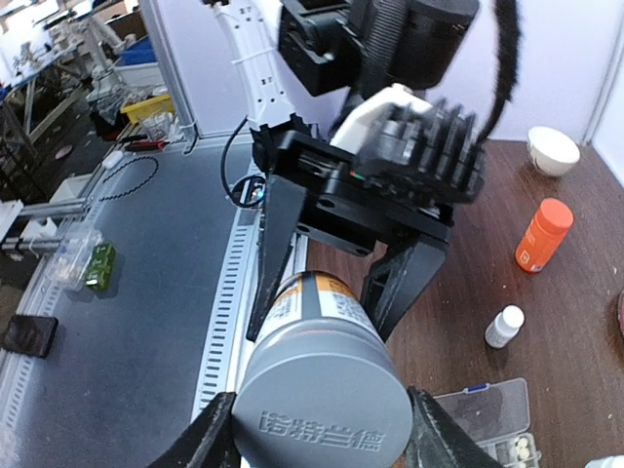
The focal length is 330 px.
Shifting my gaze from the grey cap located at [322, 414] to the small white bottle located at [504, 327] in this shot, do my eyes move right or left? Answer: Right
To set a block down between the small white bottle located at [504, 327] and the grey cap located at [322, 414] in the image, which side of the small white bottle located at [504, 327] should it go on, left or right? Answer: Left
